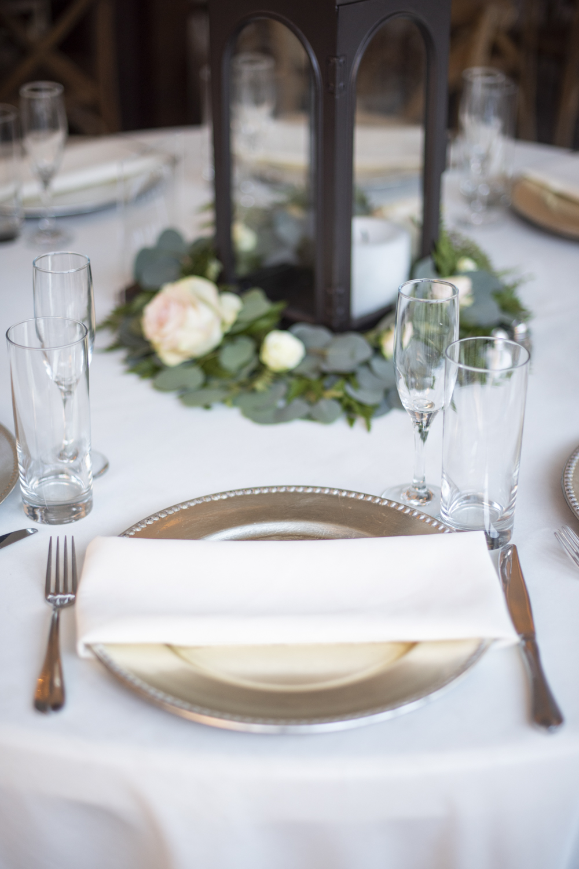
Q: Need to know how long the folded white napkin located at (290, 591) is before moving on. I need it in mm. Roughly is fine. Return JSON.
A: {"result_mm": 346}
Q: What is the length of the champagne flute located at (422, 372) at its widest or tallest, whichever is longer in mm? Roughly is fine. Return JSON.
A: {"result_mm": 210}
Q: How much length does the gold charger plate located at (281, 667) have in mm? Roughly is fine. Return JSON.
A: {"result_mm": 307}
